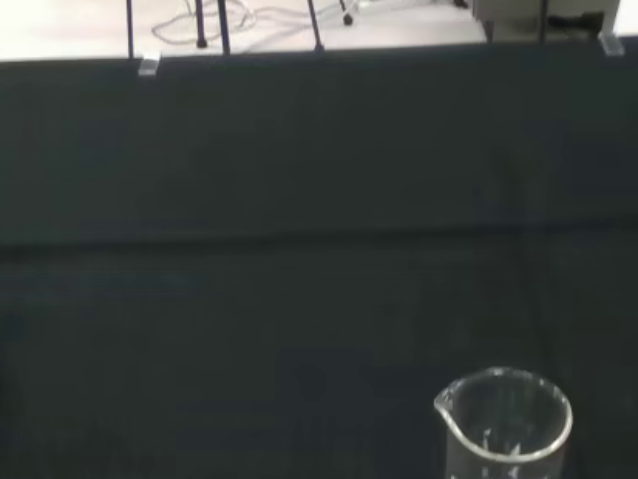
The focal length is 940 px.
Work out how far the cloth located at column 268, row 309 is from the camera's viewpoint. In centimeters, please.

71.3 cm

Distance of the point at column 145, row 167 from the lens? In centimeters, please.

87.4 cm

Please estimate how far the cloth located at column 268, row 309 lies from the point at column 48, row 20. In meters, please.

2.370 m

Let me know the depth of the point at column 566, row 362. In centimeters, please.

65.4 cm

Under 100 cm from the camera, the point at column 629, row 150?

yes

